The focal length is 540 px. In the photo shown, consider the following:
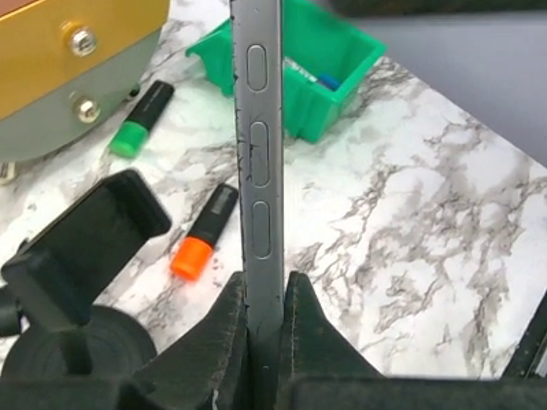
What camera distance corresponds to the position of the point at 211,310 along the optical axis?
113 millimetres

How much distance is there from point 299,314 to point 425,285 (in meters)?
0.44

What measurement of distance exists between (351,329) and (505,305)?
168mm

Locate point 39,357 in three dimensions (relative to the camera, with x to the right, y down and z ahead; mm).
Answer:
(-173, 113, 400)

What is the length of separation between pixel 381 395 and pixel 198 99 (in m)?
0.58

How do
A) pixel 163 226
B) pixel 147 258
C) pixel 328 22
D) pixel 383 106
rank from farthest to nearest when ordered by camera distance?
pixel 383 106 > pixel 328 22 > pixel 147 258 > pixel 163 226

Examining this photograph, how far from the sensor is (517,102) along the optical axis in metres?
0.66

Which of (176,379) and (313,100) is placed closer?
(176,379)

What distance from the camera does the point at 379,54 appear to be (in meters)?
0.58

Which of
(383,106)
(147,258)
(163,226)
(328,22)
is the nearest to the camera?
(163,226)

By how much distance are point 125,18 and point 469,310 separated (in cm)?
41.2

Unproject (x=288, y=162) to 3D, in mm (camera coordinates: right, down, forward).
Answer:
(16, -45, 571)

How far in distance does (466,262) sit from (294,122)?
23.2cm

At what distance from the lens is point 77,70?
449mm

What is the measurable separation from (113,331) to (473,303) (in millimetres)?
336

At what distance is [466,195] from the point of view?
1.957 feet

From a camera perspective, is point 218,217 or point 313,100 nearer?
point 218,217

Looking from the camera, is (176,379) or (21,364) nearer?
(176,379)

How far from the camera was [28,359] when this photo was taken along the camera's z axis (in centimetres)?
39.8

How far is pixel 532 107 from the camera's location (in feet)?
2.14

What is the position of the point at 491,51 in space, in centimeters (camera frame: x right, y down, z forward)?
(26.7, -18.8, 64.6)

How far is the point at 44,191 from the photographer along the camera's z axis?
0.50m

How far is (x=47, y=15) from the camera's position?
390 mm
